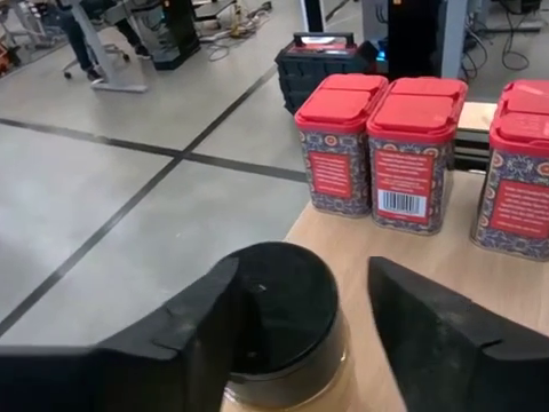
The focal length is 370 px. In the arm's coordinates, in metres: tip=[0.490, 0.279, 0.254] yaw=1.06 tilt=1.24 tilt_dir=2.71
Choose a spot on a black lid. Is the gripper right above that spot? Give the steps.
Black lid: at (286, 275)
Where the gripper would land: (306, 273)
Gap right in the image ≈ -0.006 m
Gap up in the image ≈ -0.004 m
Image right, in the arm's axes = (cos(yaw), sin(yaw)) = (cos(1.06), sin(1.06)) = (0.489, 0.872)
Image up, in the arm's axes = (-sin(yaw), cos(yaw)) = (-0.872, 0.489)
Move = gap right · image right + gap up · image up = -0.006 · (0.489, 0.872) + (-0.004) · (-0.872, 0.489) = (0.001, -0.007) m
Target = tip + move = (0.490, 0.279) + (0.001, -0.007) = (0.491, 0.272) m
Distance to move = √(0.001² + (-0.007)²) = 0.007 m
Lined up (within 0.02 m)? 0.007 < 0.02, so yes
